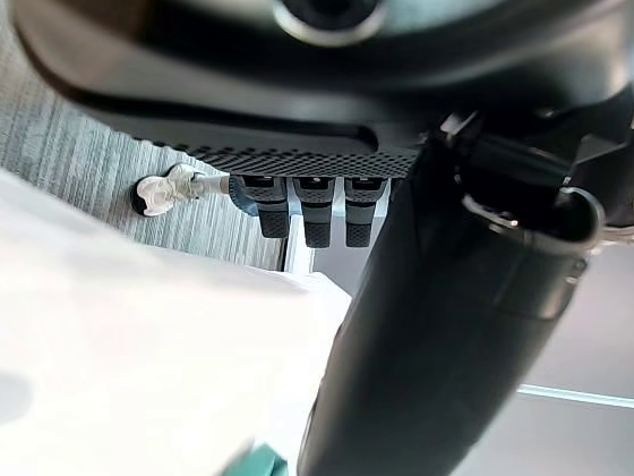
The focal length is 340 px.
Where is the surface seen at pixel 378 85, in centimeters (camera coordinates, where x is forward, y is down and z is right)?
(5.3, -2.4, 1.0)

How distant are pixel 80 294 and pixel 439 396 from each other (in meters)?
0.172

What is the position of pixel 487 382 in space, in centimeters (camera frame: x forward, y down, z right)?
(5.8, 2.5, 3.0)

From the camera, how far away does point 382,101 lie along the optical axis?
0.184 ft

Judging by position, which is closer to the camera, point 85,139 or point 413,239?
point 413,239

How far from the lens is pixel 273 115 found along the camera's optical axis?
0.062m

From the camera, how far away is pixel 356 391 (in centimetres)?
6.7

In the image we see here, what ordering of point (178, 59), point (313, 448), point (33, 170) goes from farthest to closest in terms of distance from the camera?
point (33, 170)
point (313, 448)
point (178, 59)

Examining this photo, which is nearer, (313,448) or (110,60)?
(110,60)

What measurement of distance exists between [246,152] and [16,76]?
33.27 inches

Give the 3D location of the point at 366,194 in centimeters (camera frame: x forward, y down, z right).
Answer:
(14.0, -1.8, 2.0)

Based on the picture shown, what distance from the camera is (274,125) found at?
6.4 centimetres

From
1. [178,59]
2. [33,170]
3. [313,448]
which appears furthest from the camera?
[33,170]

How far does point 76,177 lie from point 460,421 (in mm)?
947

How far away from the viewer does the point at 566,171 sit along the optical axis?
0.055 m

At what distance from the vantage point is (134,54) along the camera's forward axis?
0.052 meters

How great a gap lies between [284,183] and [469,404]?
0.108 metres

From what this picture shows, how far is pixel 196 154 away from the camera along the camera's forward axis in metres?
0.080

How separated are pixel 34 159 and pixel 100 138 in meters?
0.163

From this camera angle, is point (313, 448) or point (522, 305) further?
point (313, 448)

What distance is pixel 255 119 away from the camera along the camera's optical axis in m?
0.063

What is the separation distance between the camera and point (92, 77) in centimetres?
5.6

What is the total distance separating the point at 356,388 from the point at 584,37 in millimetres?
67
